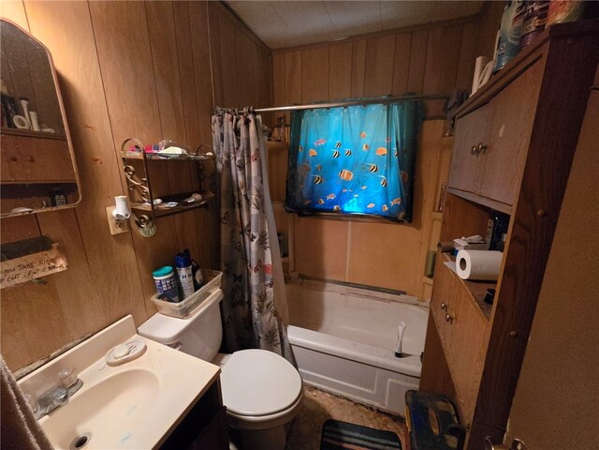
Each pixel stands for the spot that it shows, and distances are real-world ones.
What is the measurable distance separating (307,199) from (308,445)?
159 cm

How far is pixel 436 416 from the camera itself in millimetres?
1049

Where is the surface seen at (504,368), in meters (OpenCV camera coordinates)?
(0.46, 0.32, 0.53)

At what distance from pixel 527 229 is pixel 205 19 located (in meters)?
1.72

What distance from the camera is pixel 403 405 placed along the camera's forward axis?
136 cm

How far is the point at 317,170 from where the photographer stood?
6.45 feet

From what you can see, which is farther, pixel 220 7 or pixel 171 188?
pixel 220 7

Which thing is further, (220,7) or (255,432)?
(220,7)

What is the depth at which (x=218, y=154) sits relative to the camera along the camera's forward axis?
1361 millimetres

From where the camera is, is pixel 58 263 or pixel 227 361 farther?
pixel 227 361

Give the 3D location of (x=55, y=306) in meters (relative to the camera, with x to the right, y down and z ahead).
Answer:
(-0.78, 0.26, 0.76)

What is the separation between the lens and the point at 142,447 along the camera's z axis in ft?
1.93

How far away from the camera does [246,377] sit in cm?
113

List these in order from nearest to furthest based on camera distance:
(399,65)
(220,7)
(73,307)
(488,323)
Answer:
(488,323)
(73,307)
(220,7)
(399,65)

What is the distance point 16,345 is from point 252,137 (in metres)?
1.13

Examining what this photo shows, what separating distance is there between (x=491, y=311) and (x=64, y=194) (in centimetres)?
122

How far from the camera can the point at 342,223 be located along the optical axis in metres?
2.06

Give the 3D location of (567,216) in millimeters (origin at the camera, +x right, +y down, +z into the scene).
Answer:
(461, -15, 407)

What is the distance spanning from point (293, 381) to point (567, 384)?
100cm

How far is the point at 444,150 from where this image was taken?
1.70 meters

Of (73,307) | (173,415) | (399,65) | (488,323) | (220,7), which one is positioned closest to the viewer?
(488,323)

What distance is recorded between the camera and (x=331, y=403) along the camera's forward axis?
150 cm

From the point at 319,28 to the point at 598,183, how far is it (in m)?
1.86
